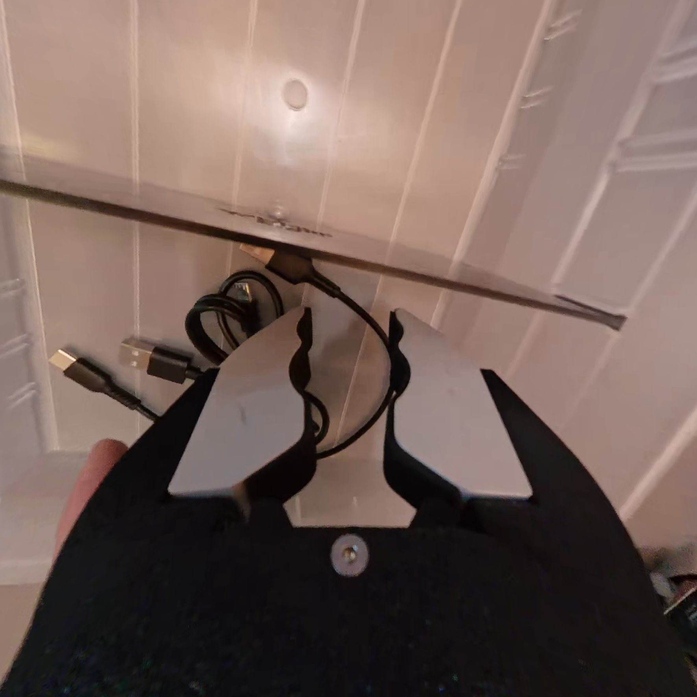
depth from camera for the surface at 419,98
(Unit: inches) ~4.8 in
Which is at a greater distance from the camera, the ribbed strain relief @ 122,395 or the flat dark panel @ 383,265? The ribbed strain relief
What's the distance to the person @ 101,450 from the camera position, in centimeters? ~11.7 cm
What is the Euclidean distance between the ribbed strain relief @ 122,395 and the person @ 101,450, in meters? ~0.037 m
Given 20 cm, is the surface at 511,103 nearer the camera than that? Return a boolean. True
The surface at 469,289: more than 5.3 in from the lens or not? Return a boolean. False
